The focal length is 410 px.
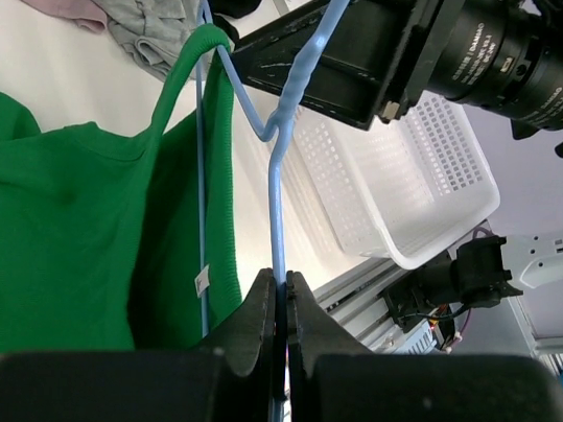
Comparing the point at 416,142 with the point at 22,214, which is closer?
the point at 22,214

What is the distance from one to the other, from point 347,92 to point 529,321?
2.707 ft

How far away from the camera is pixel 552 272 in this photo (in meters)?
0.479

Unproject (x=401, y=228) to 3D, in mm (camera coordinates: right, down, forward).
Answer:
(190, 27, 641)

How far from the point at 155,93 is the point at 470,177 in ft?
1.734

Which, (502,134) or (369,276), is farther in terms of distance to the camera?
(502,134)

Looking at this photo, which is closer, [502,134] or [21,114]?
[21,114]

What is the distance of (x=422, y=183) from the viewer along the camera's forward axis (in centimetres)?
73.0

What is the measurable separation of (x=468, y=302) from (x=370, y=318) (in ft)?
0.455

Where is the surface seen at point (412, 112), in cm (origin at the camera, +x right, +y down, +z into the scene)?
(23.3, -17.6, 72.4)

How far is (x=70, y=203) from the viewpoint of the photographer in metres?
0.344

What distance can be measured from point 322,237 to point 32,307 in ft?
1.108

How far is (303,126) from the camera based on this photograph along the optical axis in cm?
52.8

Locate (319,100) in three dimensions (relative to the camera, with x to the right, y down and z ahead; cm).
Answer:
(2.0, -5.8, 21.7)

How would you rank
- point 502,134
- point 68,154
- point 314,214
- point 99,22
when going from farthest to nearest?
point 502,134 → point 314,214 → point 99,22 → point 68,154

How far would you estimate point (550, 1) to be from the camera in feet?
0.696

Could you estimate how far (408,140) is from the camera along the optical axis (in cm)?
73.5

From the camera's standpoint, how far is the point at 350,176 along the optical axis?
47.1 cm

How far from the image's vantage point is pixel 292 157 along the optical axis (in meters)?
0.548

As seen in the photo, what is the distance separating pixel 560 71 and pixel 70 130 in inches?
13.97

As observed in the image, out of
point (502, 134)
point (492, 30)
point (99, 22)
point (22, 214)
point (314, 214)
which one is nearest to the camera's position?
point (492, 30)

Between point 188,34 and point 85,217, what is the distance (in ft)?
0.821

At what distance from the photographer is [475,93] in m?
0.226
